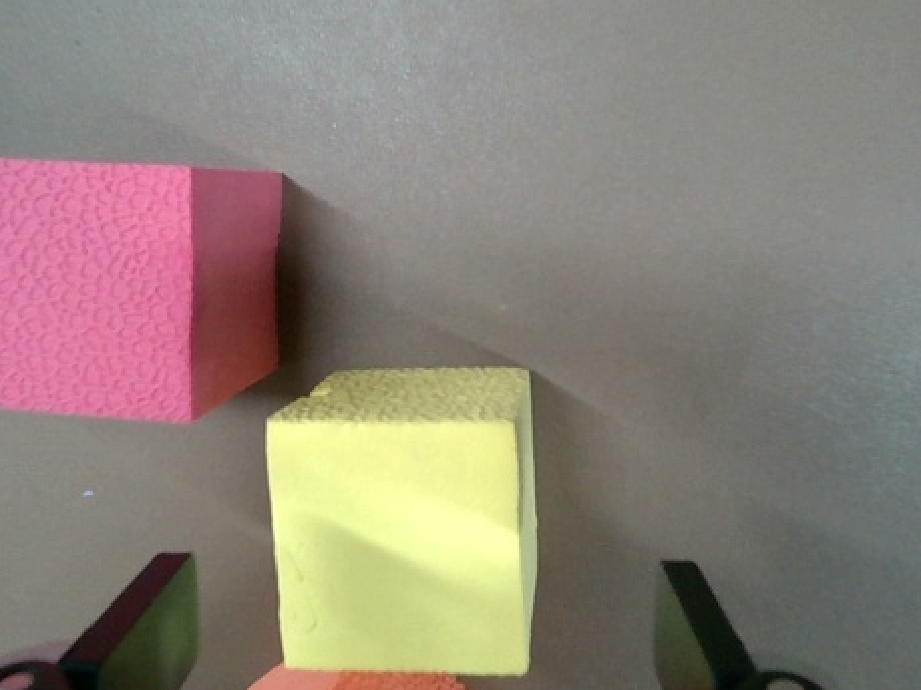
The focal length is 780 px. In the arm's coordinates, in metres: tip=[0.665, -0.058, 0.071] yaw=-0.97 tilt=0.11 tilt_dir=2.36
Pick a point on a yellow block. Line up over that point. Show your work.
Yellow block: at (401, 469)
Where the gripper would land: (440, 565)
Gap right in the image ≈ -0.009 m
Gap up in the image ≈ 0.023 m
Image right, in the arm's axes = (cos(yaw), sin(yaw)) = (cos(-0.97), sin(-0.97)) = (0.565, -0.825)
Image up, in the arm's axes = (-sin(yaw), cos(yaw)) = (0.825, 0.565)
Move = gap right * image right + gap up * image up = -0.009 * (0.565, -0.825) + 0.023 * (0.825, 0.565) = (0.014, 0.020) m
Target = tip + move = (0.665, -0.058) + (0.014, 0.020) = (0.679, -0.038) m
Length of the move = sqrt(0.014^2 + 0.020^2) = 0.024 m
Already lined up (within 0.02 m)? 0.024 >= 0.02, so no
